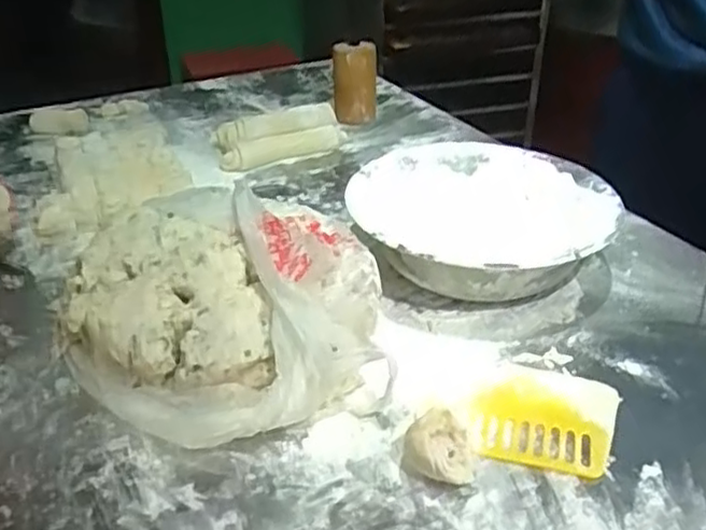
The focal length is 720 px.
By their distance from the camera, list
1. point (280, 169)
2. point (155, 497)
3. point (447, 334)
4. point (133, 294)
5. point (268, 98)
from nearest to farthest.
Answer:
point (155, 497), point (133, 294), point (447, 334), point (280, 169), point (268, 98)

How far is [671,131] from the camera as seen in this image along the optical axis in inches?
36.71

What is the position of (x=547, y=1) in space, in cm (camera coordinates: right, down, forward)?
(50.0, -67.8, 188.5)

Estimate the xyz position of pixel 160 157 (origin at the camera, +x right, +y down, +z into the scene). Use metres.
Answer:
(-0.275, -0.153, 1.028)

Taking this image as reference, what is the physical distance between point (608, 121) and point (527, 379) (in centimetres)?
47.5

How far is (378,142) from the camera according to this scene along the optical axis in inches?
45.22

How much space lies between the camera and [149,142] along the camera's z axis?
3.518 feet

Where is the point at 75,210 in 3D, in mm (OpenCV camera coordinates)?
(-340, -67, 879)

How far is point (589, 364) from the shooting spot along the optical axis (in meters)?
0.67

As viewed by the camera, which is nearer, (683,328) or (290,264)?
(290,264)

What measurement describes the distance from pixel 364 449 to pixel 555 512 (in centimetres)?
14.9

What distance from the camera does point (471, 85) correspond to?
78.41 inches

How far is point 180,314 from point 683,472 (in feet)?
1.40

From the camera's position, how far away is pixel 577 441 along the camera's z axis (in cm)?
58.5

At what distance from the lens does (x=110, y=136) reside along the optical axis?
1179 mm

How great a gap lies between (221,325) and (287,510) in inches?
6.90

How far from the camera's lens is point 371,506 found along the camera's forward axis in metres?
0.53

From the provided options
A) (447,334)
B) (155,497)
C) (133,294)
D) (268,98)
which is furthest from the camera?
(268,98)

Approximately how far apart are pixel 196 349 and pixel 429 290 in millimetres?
256

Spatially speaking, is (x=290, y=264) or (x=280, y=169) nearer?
(x=290, y=264)

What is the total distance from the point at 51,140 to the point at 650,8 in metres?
0.90

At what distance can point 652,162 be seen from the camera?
3.183 ft

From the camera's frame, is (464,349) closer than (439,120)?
Yes
